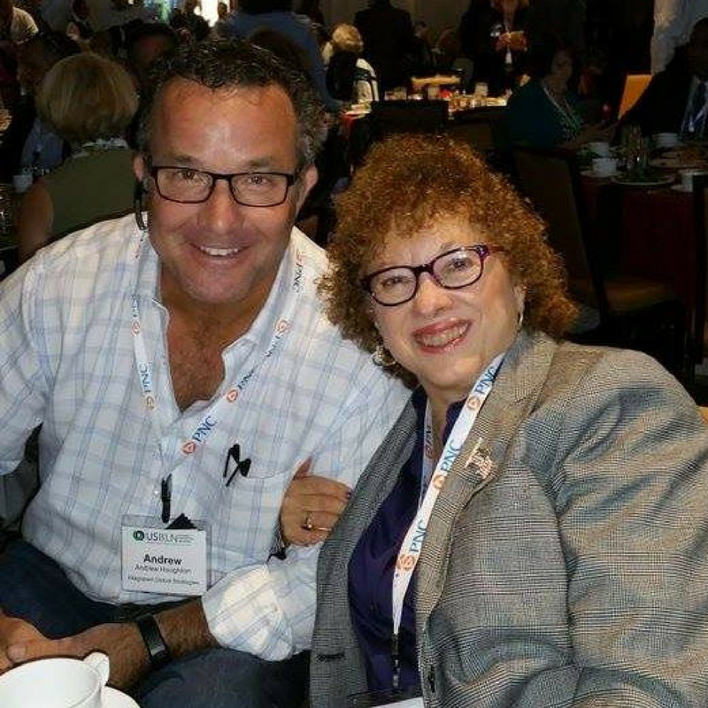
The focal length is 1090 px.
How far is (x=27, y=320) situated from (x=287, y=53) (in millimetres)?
3562

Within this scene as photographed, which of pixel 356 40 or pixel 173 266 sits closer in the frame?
pixel 173 266

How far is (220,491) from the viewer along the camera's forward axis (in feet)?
6.43

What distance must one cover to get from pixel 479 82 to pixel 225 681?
33.1 feet

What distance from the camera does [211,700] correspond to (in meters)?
1.76

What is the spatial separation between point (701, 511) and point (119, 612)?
3.77 feet

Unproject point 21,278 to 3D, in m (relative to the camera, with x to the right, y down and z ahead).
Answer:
(-0.63, -0.14, 2.09)

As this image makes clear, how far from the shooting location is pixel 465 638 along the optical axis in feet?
4.54

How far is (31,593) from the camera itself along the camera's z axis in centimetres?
203

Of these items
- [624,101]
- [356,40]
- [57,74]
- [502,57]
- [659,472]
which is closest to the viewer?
[659,472]

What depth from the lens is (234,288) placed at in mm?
1912

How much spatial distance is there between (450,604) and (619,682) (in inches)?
9.3

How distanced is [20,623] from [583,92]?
10.7m

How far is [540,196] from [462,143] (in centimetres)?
297

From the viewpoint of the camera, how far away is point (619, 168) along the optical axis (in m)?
5.28

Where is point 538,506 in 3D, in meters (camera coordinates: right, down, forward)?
(0.24, 0.20, 1.40)

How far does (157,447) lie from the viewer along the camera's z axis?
197 centimetres

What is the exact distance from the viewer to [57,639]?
190cm

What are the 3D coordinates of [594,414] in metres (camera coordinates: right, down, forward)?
(0.31, 0.08, 1.42)

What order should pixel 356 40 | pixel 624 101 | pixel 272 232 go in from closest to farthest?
pixel 272 232
pixel 624 101
pixel 356 40

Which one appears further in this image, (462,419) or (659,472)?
(462,419)

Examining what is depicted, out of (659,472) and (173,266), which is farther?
(173,266)

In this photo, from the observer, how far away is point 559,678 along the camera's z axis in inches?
52.9
